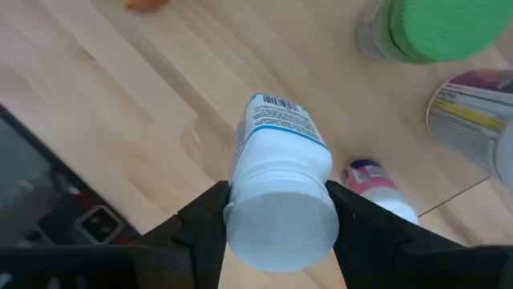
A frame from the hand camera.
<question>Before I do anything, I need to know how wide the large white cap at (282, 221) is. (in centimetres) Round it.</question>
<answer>4 cm</answer>
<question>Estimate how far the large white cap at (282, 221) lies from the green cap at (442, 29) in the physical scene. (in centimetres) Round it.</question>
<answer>11 cm</answer>
